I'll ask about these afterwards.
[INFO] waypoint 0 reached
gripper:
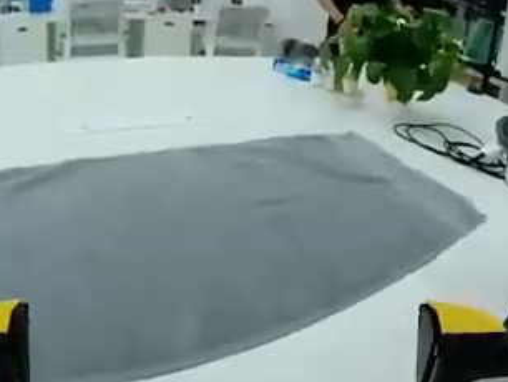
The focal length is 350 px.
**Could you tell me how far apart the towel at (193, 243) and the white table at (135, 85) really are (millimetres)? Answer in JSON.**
{"result_mm": 586}

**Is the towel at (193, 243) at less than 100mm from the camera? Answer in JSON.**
{"result": false}

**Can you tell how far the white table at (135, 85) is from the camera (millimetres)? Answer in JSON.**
{"result_mm": 802}

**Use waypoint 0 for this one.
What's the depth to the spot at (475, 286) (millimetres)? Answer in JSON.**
{"result_mm": 343}

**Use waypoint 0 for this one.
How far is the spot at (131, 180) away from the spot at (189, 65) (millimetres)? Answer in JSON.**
{"result_mm": 706}

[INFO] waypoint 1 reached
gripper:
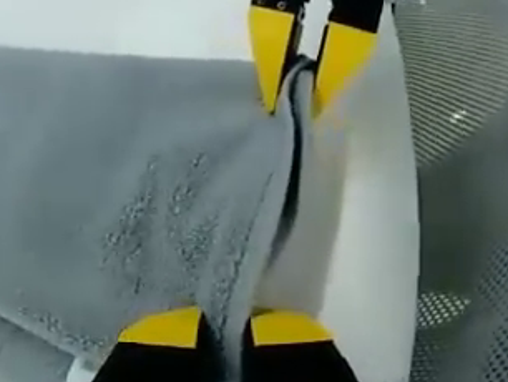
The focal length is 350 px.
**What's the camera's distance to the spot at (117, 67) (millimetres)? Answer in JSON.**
{"result_mm": 183}

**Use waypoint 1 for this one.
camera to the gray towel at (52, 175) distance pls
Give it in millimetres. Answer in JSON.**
{"result_mm": 152}

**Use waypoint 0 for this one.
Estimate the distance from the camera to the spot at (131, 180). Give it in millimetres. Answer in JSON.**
{"result_mm": 446}

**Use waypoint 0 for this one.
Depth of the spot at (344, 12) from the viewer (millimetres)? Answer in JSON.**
{"result_mm": 1664}

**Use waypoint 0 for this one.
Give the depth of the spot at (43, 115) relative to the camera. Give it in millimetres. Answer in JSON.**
{"result_mm": 583}

